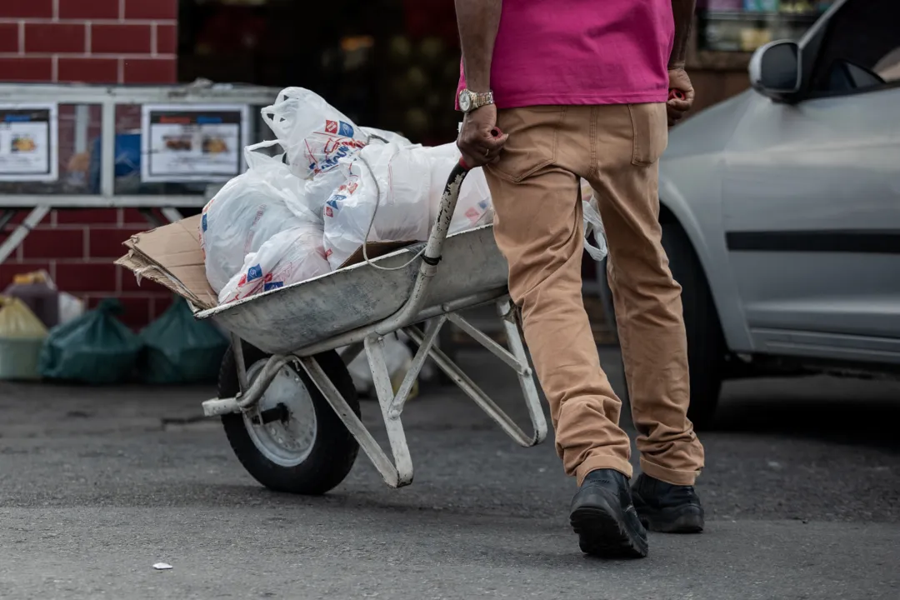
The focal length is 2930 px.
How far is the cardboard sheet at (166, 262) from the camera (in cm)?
810.9
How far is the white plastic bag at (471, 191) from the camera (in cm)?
760.5
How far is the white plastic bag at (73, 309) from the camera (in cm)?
1478.1
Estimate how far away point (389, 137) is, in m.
8.254
